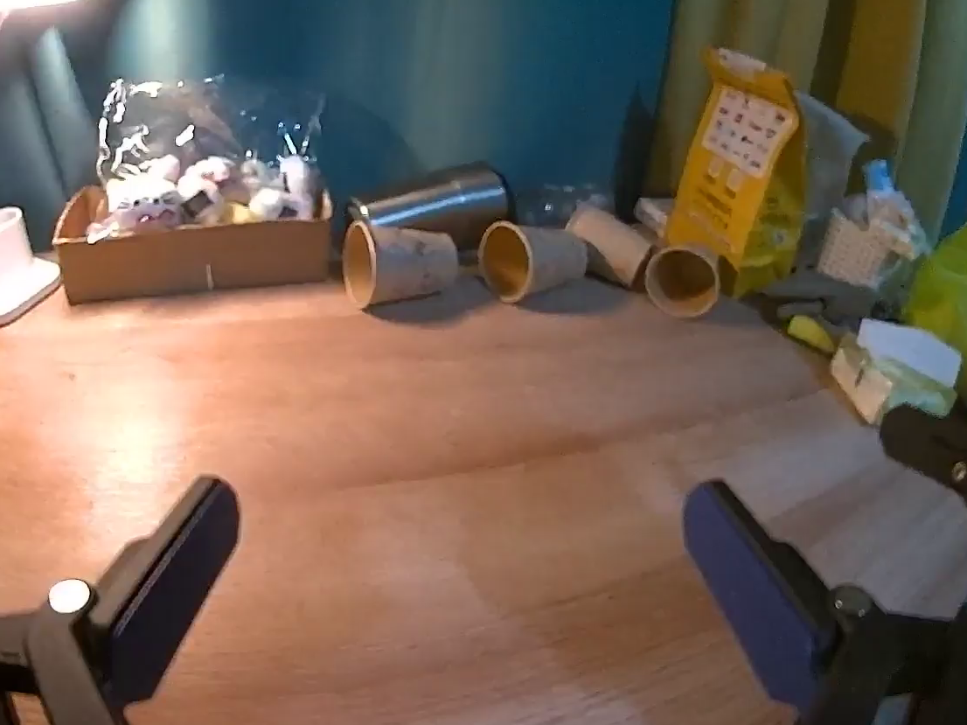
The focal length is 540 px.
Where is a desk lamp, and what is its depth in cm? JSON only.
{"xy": [1, 276], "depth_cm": 35.8}
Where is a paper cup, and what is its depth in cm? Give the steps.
Position in the image: (520, 260)
Opposite edges: (481, 272), (575, 236)
Apparent size = sqrt((575 - 481)^2 + (272 - 236)^2) = 101 px
True size: about 9.6 cm
Depth = focal length * true size / apparent size = 540 * 9.6 / 101 = 51.3 cm
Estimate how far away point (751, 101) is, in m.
0.49
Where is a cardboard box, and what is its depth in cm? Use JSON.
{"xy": [180, 260], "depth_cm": 41.3}
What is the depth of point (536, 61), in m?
0.53
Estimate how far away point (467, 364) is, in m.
0.41
